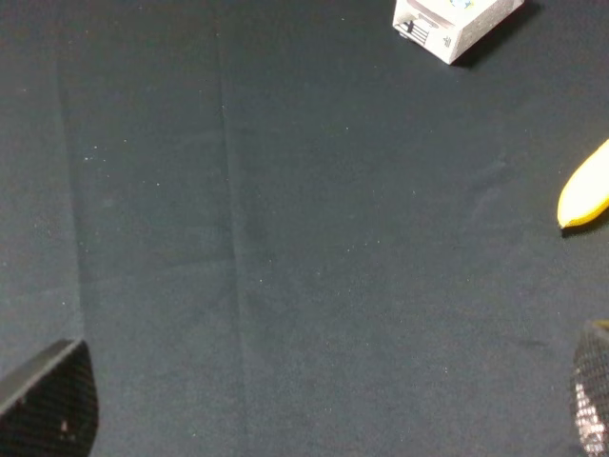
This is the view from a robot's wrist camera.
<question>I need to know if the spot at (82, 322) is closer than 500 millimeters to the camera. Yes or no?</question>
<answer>yes</answer>
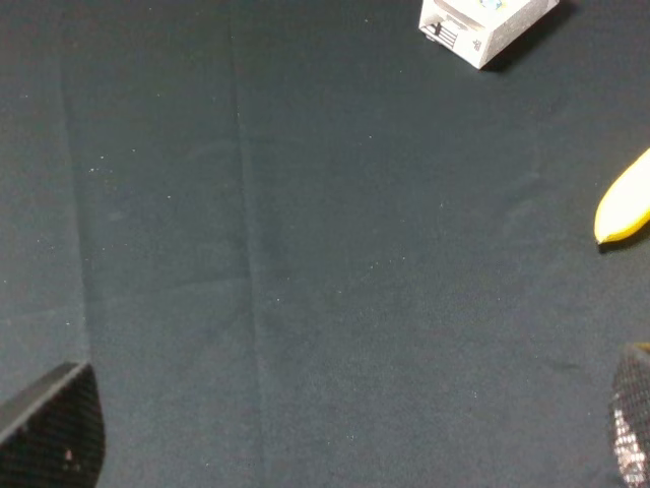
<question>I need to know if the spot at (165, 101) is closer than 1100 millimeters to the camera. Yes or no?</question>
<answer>yes</answer>
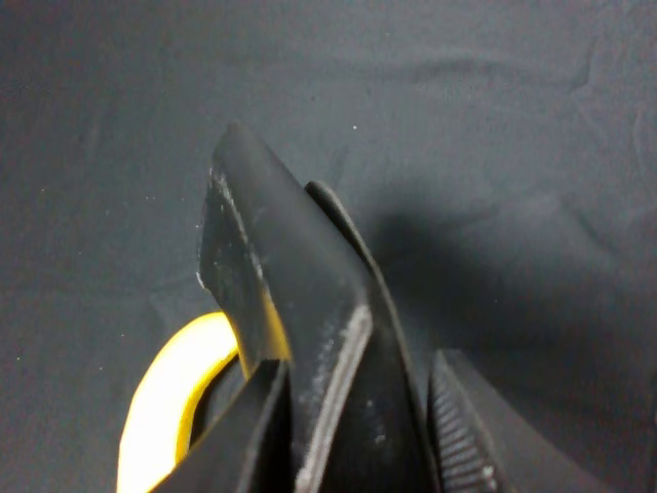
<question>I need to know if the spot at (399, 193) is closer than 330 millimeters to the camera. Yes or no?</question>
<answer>no</answer>
